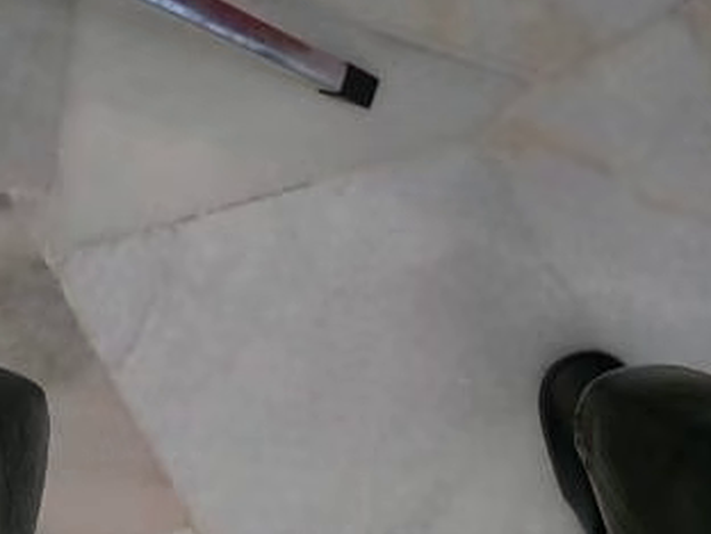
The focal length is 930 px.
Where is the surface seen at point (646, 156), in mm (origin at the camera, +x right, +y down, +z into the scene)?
(188, -71, 640)

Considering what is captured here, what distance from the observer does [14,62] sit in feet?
2.25

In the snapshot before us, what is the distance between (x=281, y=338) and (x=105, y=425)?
152 mm

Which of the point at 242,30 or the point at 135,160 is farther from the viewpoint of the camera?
the point at 135,160

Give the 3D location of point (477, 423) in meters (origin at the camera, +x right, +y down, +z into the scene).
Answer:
(0.083, 0.109, 0.649)

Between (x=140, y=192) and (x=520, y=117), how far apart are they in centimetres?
27.1

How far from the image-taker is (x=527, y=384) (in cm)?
64.6

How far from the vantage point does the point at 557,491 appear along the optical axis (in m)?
0.65

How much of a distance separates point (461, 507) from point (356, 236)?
203 mm

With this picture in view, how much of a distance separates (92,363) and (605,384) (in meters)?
0.62

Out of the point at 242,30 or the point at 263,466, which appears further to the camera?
the point at 263,466

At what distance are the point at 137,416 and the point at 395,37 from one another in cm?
32.7

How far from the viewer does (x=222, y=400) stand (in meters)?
0.67

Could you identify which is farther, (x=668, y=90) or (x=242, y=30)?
(x=668, y=90)

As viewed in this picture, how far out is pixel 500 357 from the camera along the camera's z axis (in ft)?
2.13

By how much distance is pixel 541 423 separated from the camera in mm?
646

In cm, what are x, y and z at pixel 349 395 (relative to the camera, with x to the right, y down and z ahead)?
(-0.5, 9.2, 65.9)

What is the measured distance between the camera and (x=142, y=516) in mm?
679

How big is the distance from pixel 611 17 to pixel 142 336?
0.39 m

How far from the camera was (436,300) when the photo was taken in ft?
2.14

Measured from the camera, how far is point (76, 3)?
67.9cm
